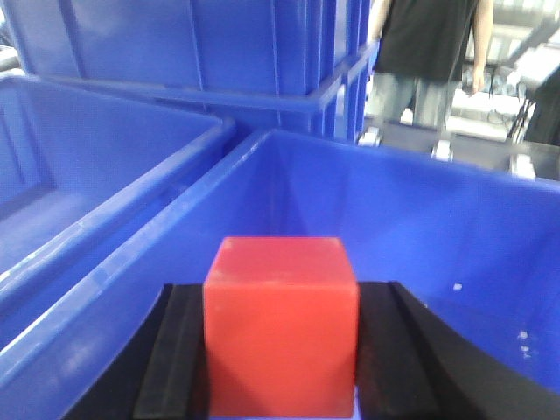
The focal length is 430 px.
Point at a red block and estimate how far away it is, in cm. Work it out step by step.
Pixel: (282, 325)
Edge pixels: (204, 327), (358, 327)
Size in the image = 358 - 204 = 154 px
Actual size ≈ 3.4 cm
Depth = focal length * actual size / size in the image = 430 * 3.4 / 154 = 9.5 cm
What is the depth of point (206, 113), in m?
0.52
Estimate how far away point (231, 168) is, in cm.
40.6
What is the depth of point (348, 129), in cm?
72.4
